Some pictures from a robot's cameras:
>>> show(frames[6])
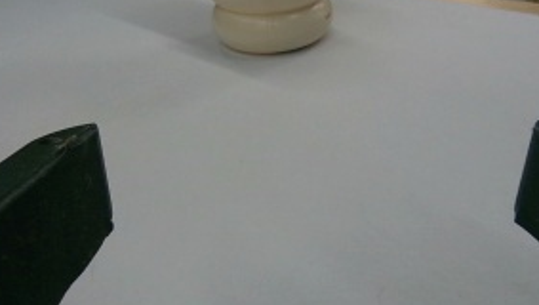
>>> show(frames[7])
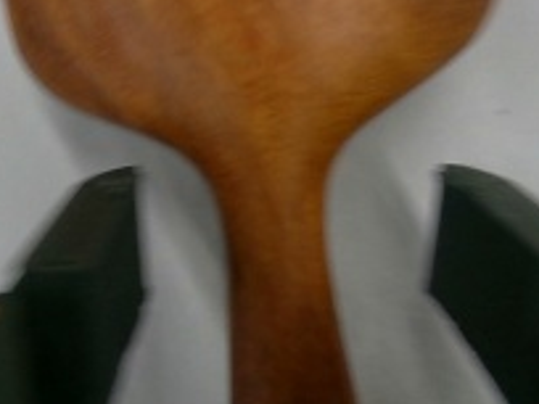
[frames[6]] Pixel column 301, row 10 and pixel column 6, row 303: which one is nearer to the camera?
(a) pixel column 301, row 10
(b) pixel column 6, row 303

(b)

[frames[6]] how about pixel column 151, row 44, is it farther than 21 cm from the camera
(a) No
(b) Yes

(b)

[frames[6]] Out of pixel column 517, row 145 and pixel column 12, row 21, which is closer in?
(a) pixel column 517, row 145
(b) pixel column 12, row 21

(a)

